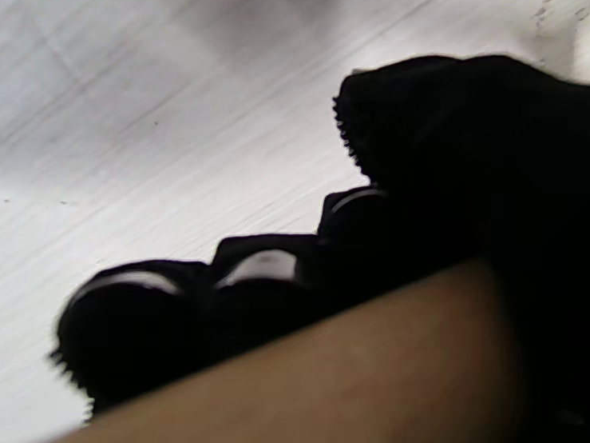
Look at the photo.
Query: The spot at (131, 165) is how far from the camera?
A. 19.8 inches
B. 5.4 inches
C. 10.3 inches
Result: B. 5.4 inches
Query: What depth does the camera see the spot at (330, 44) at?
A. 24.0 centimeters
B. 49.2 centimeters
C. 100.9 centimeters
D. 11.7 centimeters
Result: D. 11.7 centimeters
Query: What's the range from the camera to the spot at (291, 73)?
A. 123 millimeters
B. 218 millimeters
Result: A. 123 millimeters
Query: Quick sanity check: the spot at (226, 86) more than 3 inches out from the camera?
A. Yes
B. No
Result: A. Yes
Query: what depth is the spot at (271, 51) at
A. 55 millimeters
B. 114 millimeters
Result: B. 114 millimeters
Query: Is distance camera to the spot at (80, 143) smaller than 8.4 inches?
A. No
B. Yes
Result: B. Yes
